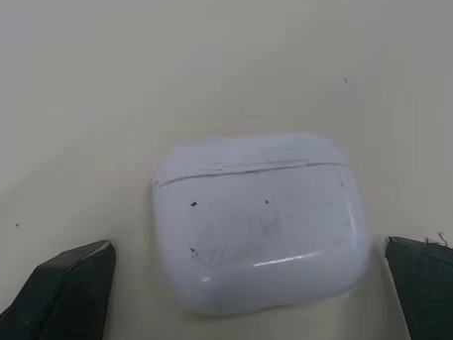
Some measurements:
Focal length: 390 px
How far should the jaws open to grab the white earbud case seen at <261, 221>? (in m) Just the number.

0.049

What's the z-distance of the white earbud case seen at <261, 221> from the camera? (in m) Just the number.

0.085

